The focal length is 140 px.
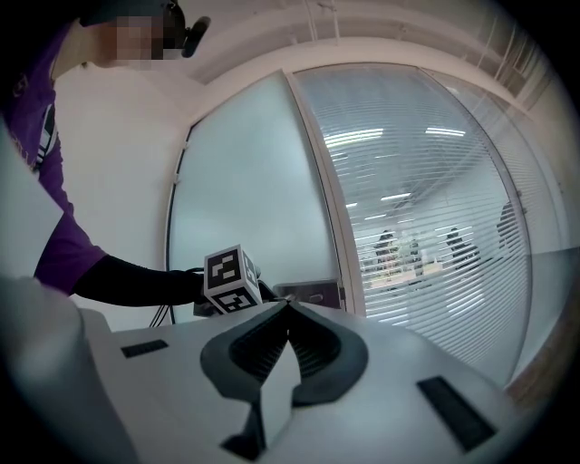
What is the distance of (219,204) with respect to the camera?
1.953 ft

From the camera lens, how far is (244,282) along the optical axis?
17.1 cm

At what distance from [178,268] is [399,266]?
0.971m

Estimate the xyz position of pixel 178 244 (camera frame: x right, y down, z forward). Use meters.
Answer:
(-0.625, 0.060, 0.643)

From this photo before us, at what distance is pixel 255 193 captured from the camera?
0.545 metres

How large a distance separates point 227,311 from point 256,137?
762 millimetres

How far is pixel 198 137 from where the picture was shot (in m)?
0.824

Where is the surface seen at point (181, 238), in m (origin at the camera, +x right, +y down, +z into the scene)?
(-0.602, 0.029, 0.642)

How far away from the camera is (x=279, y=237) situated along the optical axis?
479mm

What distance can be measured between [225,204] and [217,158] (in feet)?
1.093

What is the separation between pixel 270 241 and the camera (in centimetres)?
48.6

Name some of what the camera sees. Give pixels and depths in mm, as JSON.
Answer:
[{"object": "door", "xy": [255, 189], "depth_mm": 549}]

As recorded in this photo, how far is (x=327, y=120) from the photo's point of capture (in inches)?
19.82

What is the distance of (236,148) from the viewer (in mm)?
641

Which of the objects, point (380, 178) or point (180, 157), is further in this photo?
point (180, 157)

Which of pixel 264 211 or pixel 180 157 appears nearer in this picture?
pixel 264 211

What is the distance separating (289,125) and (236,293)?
28.85 inches

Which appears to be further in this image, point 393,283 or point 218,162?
point 218,162
